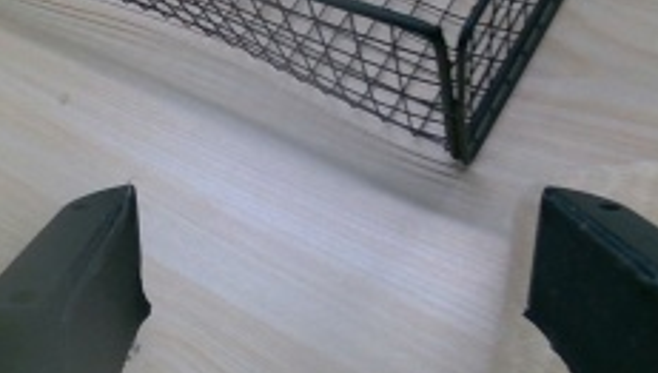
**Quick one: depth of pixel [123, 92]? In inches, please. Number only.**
10.7

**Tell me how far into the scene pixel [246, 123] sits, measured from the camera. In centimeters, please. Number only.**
24.9

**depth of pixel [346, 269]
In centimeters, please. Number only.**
21.7

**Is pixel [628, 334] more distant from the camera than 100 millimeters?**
no

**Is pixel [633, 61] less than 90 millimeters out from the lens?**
no

